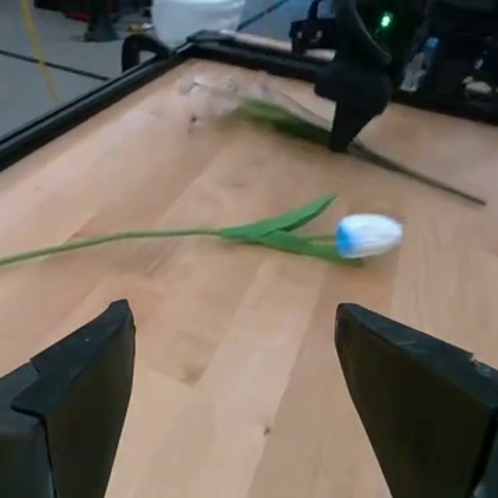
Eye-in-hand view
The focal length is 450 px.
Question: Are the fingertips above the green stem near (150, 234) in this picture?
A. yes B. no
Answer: B.

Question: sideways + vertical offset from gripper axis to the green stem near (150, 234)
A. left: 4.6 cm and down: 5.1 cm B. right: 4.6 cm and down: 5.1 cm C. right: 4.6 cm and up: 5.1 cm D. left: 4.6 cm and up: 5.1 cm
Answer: A.

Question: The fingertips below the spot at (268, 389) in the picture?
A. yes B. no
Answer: B.

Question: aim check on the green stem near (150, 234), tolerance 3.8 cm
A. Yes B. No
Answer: B.

